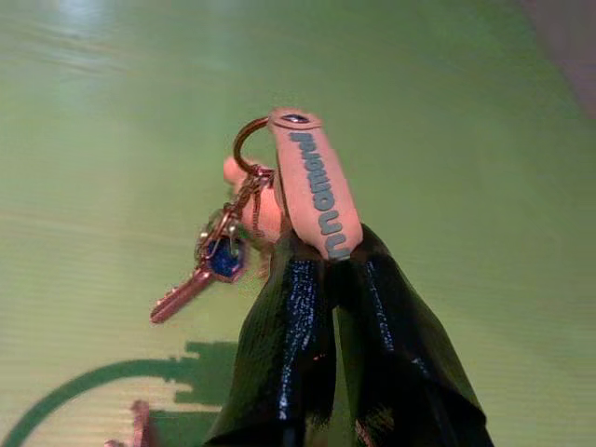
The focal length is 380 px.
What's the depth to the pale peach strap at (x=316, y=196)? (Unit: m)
0.090 m
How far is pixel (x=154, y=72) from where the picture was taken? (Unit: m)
0.233 m
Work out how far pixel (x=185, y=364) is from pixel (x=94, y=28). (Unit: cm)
22.5 cm
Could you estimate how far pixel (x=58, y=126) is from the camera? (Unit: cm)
18.9 cm
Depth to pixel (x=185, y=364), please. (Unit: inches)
5.4 in
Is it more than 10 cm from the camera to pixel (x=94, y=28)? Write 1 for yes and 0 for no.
1
